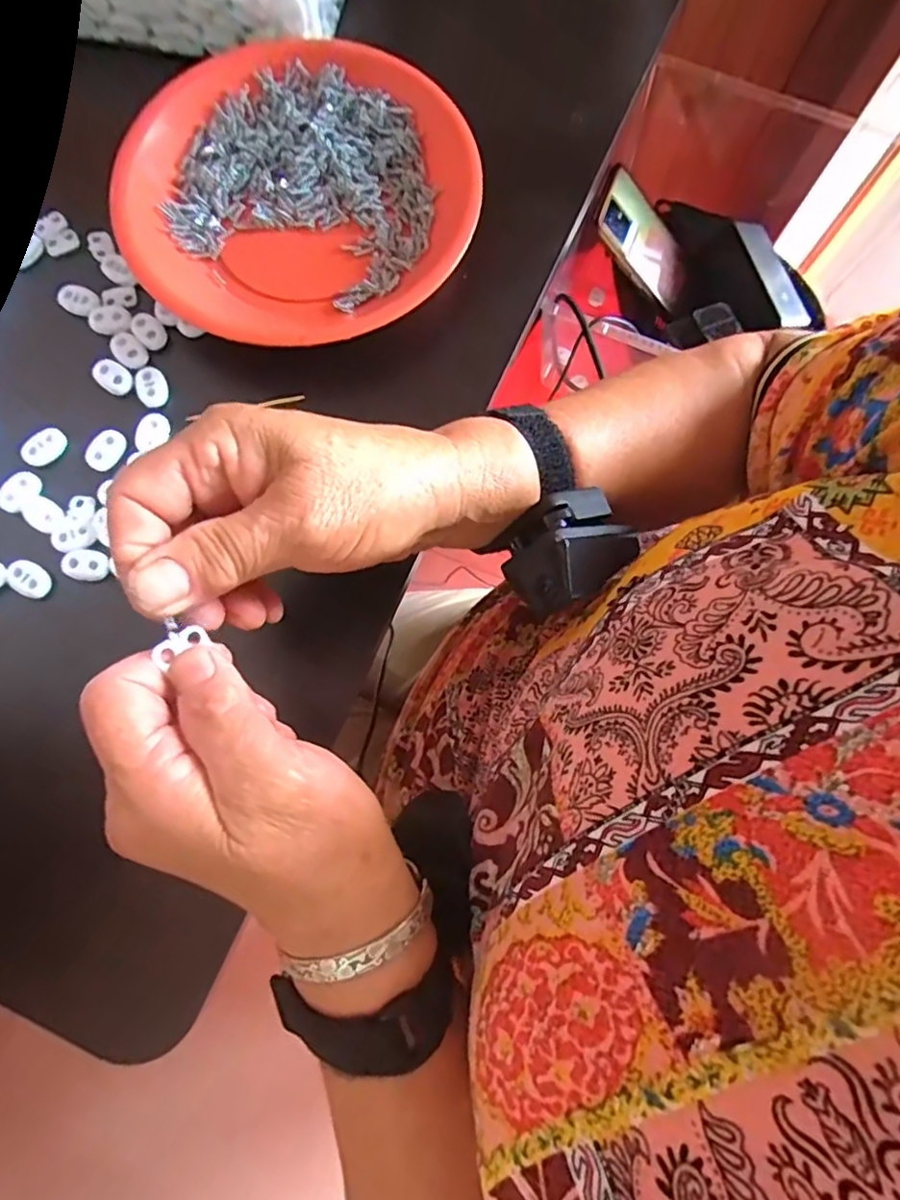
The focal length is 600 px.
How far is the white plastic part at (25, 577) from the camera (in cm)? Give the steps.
Endpoints: (5, 580), (52, 580)
True span ≈ 2.3 cm
Apparent span = 52 - 5 = 47 px
Depth = focal length × true span / apparent span = 600 × 2.3 / 47 = 29.4 cm
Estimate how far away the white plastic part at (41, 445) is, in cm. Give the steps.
Endpoints: (25, 463), (62, 431)
True span ≈ 2.5 cm
Apparent span = √((62 - 25)² + (463 - 431)²) = 49 px
Depth = focal length × true span / apparent span = 600 × 2.5 / 49 = 30.6 cm
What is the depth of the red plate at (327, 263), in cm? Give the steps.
Endpoints: (110, 193), (483, 193)
True span ≈ 20.6 cm
Apparent span = 483 - 110 = 373 px
Depth = focal length × true span / apparent span = 600 × 20.6 / 373 = 33.1 cm
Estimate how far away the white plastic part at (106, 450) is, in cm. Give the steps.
Endpoints: (120, 432), (91, 468)
True span ≈ 2.4 cm
Apparent span = √((120 - 91)² + (468 - 432)²) = 46 px
Depth = focal length × true span / apparent span = 600 × 2.4 / 46 = 31.3 cm
